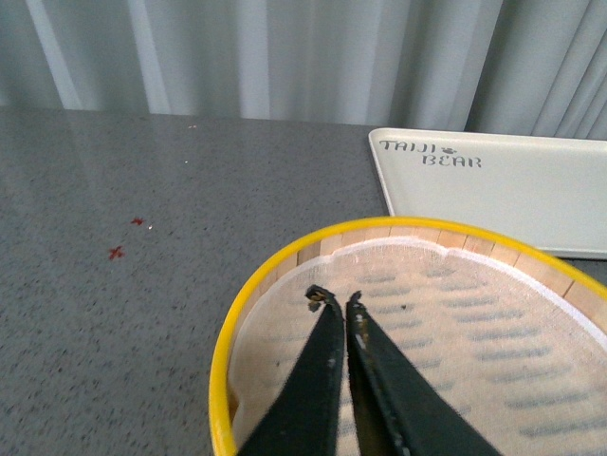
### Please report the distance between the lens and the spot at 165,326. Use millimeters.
Roughly 254 millimeters.

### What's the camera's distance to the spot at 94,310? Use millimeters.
Close to 263 millimeters.

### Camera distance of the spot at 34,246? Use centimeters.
I'd say 32 centimeters.

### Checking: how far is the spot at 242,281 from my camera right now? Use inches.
Somewhere near 12 inches.

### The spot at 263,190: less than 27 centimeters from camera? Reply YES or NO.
NO.

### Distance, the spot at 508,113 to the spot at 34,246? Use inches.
About 24 inches, straight-line.

